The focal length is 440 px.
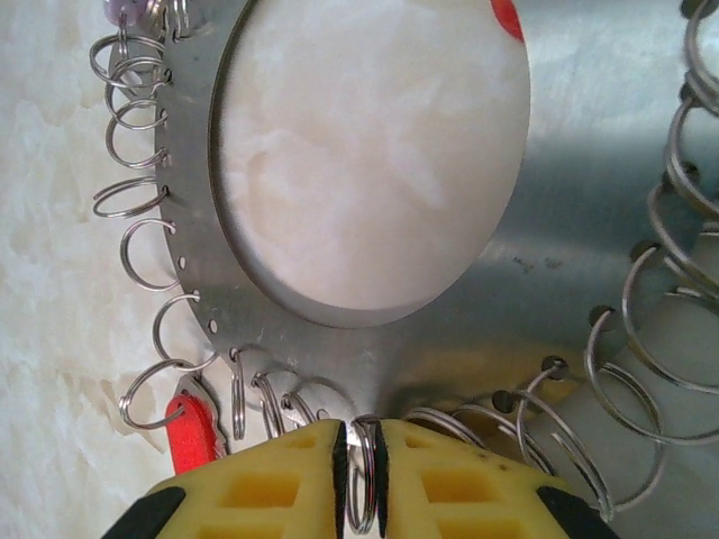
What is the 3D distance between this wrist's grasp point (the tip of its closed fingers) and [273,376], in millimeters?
36

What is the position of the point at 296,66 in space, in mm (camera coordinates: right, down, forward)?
(-16, -51, 108)

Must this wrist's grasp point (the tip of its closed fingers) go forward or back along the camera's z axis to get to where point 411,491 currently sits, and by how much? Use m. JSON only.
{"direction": "back", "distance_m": 0.031}

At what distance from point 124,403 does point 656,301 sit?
17.2cm

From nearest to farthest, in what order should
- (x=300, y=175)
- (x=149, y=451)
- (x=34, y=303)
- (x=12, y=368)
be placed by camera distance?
(x=300, y=175) → (x=149, y=451) → (x=34, y=303) → (x=12, y=368)

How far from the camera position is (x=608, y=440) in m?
0.075

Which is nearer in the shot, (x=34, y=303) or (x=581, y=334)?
(x=581, y=334)

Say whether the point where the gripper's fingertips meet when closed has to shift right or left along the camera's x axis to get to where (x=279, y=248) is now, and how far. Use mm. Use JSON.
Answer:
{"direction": "left", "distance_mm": 22}

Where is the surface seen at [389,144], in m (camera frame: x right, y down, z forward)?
(0.006, -0.028, 0.095)

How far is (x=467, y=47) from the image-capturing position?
3.29 inches

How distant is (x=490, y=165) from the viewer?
83 mm

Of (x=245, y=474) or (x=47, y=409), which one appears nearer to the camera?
(x=245, y=474)

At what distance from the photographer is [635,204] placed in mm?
68

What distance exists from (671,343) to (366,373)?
58mm

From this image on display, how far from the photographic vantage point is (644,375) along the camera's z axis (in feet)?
0.233

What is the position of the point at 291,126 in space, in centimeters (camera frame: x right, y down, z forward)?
(-1.7, -3.7, 11.0)

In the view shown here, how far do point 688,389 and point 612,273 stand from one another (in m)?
0.021

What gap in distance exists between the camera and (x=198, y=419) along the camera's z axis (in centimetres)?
13.6

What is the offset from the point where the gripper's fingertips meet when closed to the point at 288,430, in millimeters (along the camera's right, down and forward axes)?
(-20, 7, 25)

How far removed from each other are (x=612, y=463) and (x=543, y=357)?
21 millimetres

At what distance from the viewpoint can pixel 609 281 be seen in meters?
0.071

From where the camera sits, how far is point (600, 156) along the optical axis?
70 millimetres

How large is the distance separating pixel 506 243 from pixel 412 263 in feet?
0.069

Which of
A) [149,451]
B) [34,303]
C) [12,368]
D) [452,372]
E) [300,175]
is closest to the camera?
[452,372]

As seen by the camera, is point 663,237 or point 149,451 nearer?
point 663,237

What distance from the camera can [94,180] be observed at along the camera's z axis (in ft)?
0.554
